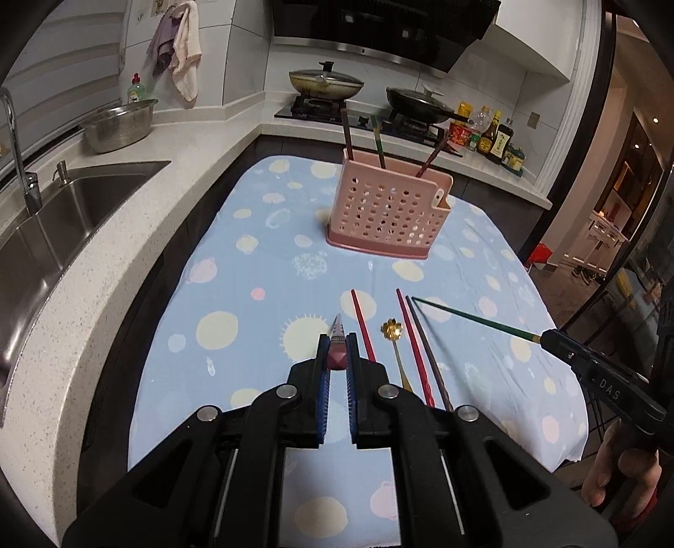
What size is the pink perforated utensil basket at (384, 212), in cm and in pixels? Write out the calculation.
Real span ~ 16.0 cm
Edges: (380, 255), (402, 160)
Apparent span = sqrt((402 - 380)**2 + (255 - 160)**2) = 98 px
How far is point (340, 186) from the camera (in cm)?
35.8
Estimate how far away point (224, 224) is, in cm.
39.8
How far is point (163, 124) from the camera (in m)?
0.658
